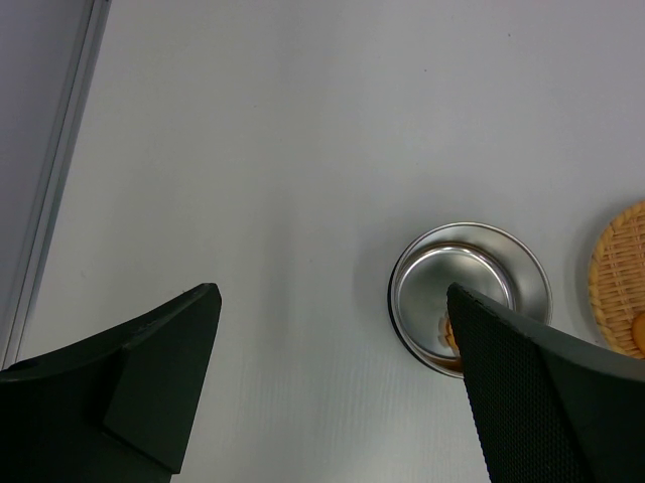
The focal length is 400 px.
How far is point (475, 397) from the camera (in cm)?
12.1
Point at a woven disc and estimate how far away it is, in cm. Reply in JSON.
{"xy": [617, 271], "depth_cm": 33.1}
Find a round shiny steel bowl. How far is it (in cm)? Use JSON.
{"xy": [476, 256], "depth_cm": 34.9}
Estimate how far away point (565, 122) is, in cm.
38.3
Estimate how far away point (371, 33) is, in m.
0.426
